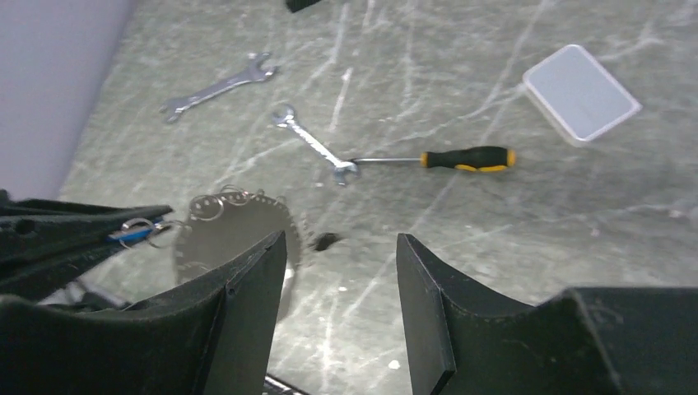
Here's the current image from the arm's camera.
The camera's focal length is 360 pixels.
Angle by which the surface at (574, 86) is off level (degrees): 1 deg
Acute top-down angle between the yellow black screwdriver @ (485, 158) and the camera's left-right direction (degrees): 7 deg
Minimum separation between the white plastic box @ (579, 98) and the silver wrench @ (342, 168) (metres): 0.220 m
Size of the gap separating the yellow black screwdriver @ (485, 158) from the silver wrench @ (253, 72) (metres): 0.225 m
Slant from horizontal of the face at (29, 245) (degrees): 86 deg
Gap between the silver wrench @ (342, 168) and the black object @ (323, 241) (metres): 0.067 m
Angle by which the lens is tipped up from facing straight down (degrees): 23 deg
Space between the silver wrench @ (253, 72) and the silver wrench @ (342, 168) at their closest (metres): 0.063 m
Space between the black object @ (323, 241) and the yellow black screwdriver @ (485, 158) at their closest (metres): 0.095 m
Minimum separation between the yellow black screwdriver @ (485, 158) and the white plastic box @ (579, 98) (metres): 0.052 m
